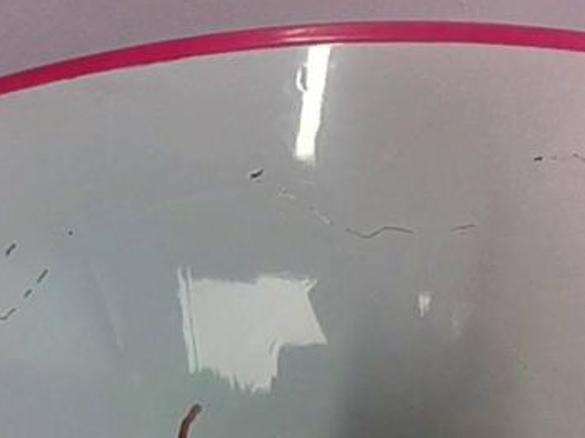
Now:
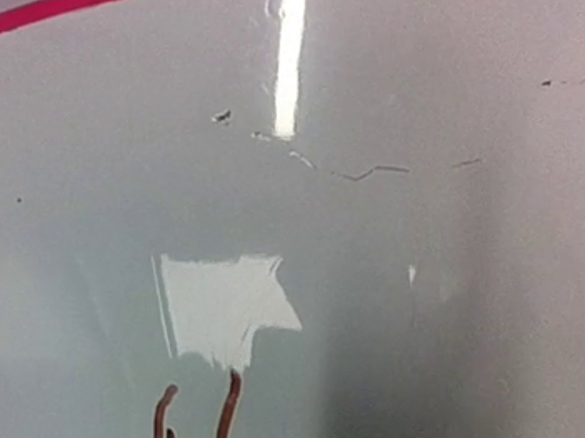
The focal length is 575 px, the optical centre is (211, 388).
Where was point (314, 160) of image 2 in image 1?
[332, 218]
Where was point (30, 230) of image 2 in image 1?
[79, 260]
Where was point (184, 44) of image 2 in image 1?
[225, 106]
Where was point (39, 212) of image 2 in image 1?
[88, 244]
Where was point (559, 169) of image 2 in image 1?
[544, 233]
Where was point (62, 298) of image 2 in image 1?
[104, 322]
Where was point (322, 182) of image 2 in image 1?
[338, 237]
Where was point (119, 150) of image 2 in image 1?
[163, 196]
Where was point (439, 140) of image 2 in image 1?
[440, 205]
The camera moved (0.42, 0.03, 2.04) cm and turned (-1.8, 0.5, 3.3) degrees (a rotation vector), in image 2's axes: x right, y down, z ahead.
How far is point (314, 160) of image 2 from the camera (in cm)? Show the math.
Match in image 1: (332, 218)
Lens distortion: too large to triangulate
Estimated depth ≈ 11.6 cm
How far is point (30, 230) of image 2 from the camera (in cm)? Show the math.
Match in image 1: (79, 260)
Lens distortion: too large to triangulate
Estimated depth ≈ 13.6 cm
